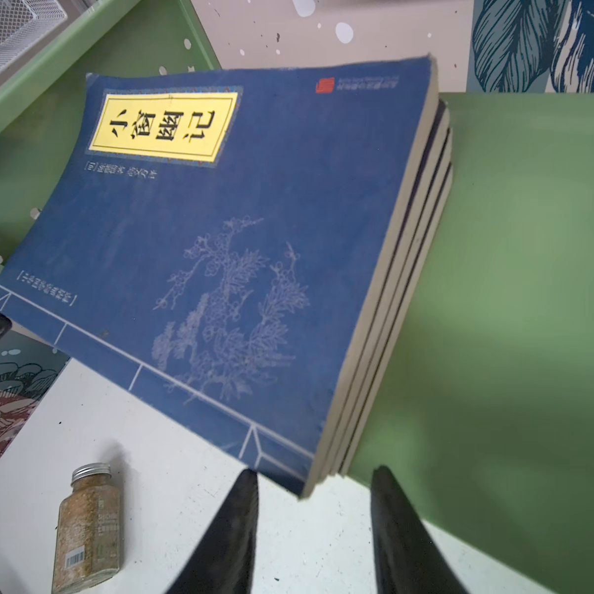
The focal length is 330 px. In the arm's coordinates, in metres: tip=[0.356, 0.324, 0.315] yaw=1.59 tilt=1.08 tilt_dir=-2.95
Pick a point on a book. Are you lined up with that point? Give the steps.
Book: pixel (215, 263)
Spot straight below the gripper: (310, 482)
Error right in the picture ≈ -0.030 m
Error up in the picture ≈ 0.065 m
Picture right, in the arm's axes = (cos(yaw), sin(yaw)) = (cos(1.59), sin(1.59)) = (-0.019, 1.000)
Picture up, in the arm's axes = (-sin(yaw), cos(yaw)) = (-1.000, -0.019)
Move = error right × picture right + error up × picture up = -0.030 × (-0.019, 1.000) + 0.065 × (-1.000, -0.019) = (-0.064, -0.031) m
Goal = tip + move = (0.356, 0.324) + (-0.064, -0.031) = (0.292, 0.293) m
Distance to move = √((-0.064)² + (-0.031)²) = 0.071 m
Lined up (within 0.02 m)? 0.071 ≥ 0.02, so no
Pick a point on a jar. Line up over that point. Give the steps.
Jar: pixel (90, 518)
Spot straight below the gripper: (310, 482)
Error right in the picture ≈ -0.341 m
Error up in the picture ≈ -0.001 m
Picture right, in the arm's axes = (cos(yaw), sin(yaw)) = (cos(1.59), sin(1.59)) = (-0.019, 1.000)
Picture up, in the arm's axes = (-sin(yaw), cos(yaw)) = (-1.000, -0.019)
Move = error right × picture right + error up × picture up = -0.341 × (-0.019, 1.000) + (-0.001) × (-1.000, -0.019) = (0.007, -0.341) m
Goal = tip + move = (0.356, 0.324) + (0.007, -0.341) = (0.363, -0.017) m
Distance to move = √(0.007² + (-0.341)²) = 0.341 m
Lined up already (within 0.02 m)? 0.341 ≥ 0.02, so no
